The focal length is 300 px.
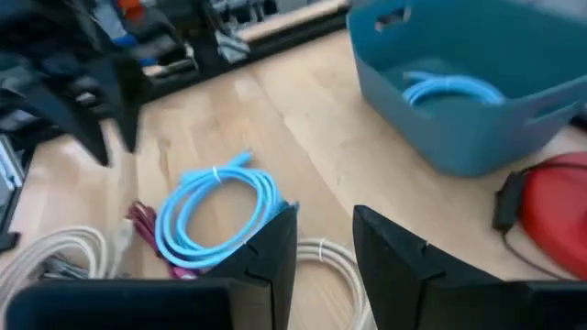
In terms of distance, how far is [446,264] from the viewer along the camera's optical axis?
0.06 m

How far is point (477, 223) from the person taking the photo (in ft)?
0.99

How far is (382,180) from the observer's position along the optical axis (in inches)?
14.19

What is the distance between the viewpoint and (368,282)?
0.291 feet

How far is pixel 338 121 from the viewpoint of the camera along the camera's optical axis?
44.9 cm

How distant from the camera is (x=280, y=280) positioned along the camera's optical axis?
65 mm

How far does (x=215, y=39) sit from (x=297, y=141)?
29.6cm

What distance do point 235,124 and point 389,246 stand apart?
17.45 inches

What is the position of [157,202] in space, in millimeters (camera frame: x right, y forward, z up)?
(-187, 401, -48)

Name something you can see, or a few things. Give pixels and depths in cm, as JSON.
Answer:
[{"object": "light blue coil", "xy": [217, 207], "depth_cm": 37.7}]

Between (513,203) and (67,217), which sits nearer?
(513,203)

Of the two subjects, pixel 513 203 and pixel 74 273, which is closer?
pixel 513 203

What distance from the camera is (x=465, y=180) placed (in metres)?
0.34

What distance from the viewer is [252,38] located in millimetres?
669

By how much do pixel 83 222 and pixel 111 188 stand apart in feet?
0.19

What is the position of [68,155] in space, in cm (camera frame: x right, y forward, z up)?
(-39.7, 51.3, 2.1)

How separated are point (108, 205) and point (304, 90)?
13.90 inches
